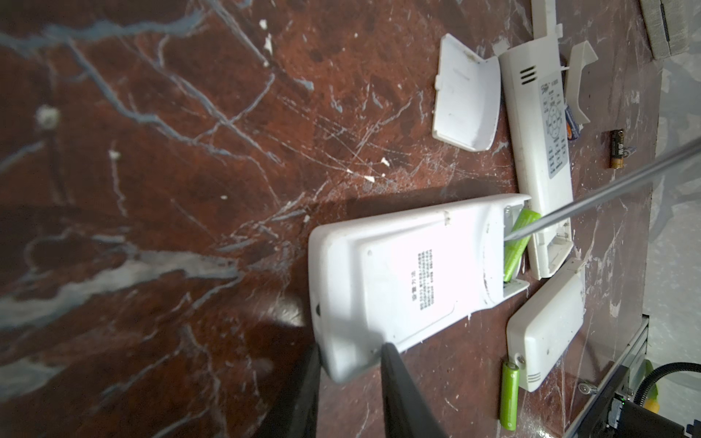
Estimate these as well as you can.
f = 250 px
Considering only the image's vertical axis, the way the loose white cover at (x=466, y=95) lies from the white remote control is up.
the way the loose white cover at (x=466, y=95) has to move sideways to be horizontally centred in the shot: left.
